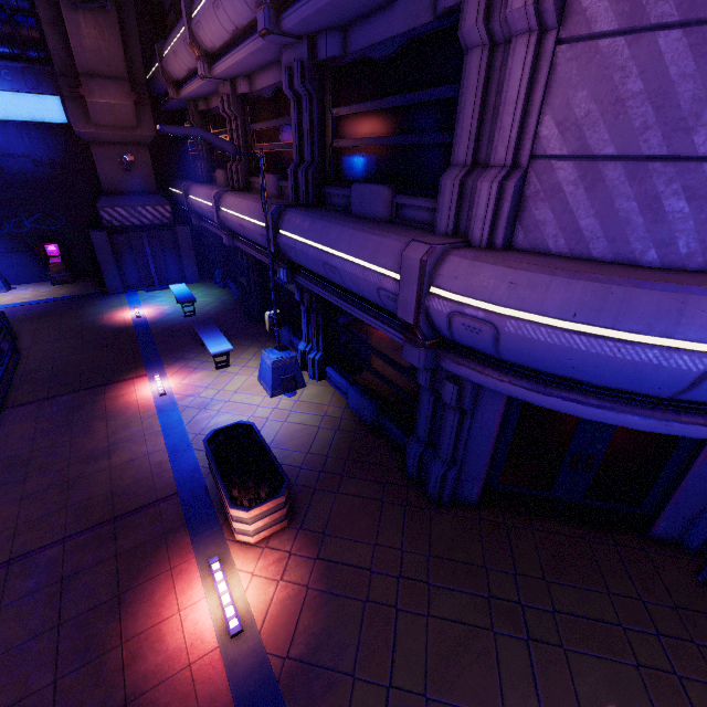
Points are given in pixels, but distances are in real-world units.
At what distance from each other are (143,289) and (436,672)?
18247 mm

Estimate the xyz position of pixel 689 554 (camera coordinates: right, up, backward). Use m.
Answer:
(5.59, -3.33, -5.88)

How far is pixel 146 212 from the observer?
53.7 feet

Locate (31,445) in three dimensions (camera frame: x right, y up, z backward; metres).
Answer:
(-7.07, -2.03, -7.76)

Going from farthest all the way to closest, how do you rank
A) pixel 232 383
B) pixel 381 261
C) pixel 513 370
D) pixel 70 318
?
pixel 70 318
pixel 232 383
pixel 381 261
pixel 513 370

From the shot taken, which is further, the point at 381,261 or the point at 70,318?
the point at 70,318

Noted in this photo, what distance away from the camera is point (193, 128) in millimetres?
6566

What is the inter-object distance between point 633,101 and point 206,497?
8126 millimetres

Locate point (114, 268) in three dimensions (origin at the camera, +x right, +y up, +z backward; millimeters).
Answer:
(-10857, 3836, -16047)

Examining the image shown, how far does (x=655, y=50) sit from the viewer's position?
3.14 metres

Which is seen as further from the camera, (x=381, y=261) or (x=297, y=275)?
(x=297, y=275)

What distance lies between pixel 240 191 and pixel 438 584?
12.0 meters

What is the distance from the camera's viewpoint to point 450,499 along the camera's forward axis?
657 centimetres

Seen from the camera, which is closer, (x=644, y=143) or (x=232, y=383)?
(x=644, y=143)

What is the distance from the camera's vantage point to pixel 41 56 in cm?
1448

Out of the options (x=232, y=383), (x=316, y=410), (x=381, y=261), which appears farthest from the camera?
(x=232, y=383)

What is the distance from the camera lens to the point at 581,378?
12.5 feet

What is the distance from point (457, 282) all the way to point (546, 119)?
74.6 inches

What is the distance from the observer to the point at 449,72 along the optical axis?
16.0 feet

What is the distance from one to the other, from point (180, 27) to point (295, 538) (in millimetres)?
14057

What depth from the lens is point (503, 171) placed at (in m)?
4.08

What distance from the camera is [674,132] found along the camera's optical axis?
10.8ft

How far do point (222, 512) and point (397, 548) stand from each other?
316 centimetres
